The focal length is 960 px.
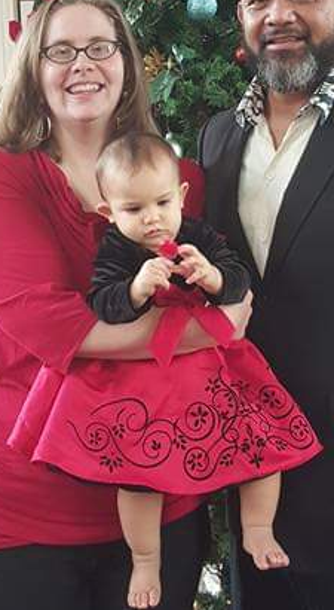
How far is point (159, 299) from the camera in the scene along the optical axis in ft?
5.28

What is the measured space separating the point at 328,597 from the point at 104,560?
0.45m

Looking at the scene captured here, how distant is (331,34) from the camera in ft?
5.81

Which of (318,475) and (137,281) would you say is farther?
(318,475)

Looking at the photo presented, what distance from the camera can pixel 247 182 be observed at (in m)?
1.91

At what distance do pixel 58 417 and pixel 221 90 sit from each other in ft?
4.27

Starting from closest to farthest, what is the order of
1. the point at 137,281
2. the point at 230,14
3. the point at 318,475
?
the point at 137,281 → the point at 318,475 → the point at 230,14

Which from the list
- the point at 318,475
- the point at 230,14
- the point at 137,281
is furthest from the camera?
the point at 230,14

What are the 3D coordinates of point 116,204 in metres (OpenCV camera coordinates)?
(-0.08, -0.17, 1.59)

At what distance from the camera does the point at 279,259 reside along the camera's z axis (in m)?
1.76

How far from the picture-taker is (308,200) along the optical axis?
173cm

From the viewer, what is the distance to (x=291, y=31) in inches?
69.0

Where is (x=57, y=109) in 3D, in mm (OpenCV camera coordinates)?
(-200, -354, 1723)

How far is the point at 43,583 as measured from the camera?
1.71m

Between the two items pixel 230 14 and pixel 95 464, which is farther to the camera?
pixel 230 14

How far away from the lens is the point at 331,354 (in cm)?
174

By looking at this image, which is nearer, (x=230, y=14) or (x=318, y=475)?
(x=318, y=475)

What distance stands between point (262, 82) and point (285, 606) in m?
1.07

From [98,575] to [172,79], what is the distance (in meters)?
1.41

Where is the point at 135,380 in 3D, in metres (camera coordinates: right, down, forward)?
(-0.05, 0.12, 1.62)

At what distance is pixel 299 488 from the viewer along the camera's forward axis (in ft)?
5.98

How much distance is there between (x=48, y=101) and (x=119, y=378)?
0.52 meters

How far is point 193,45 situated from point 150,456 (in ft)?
4.70
